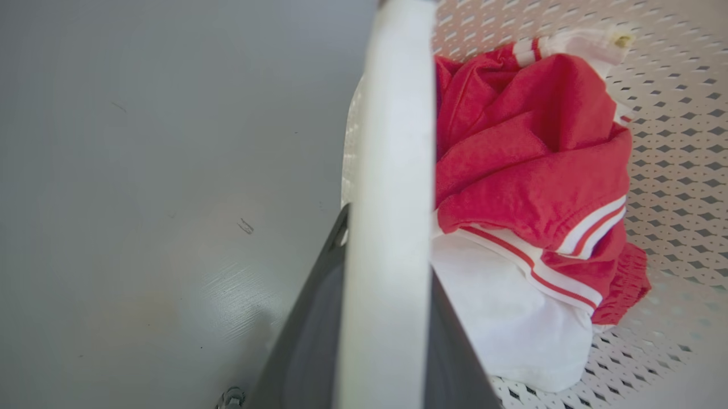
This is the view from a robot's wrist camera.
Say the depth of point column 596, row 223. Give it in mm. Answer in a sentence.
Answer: In this image, the depth of point column 596, row 223 is roughly 135 mm.
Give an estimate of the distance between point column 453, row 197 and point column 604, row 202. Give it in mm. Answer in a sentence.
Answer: The real-world distance between point column 453, row 197 and point column 604, row 202 is approximately 75 mm.
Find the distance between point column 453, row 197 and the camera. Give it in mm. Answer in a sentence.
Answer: Point column 453, row 197 has a depth from the camera of 146 mm.
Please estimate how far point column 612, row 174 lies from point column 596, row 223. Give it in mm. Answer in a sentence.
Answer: Going straight from point column 612, row 174 to point column 596, row 223 covers 28 mm.
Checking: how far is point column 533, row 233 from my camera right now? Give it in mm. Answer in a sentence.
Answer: Looking through the camera, point column 533, row 233 is about 131 mm away.
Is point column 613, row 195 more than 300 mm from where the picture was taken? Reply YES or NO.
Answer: NO
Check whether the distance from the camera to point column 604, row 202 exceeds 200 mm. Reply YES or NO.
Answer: NO
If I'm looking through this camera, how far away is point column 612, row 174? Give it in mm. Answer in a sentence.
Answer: By my estimate, point column 612, row 174 is 138 mm from the camera.
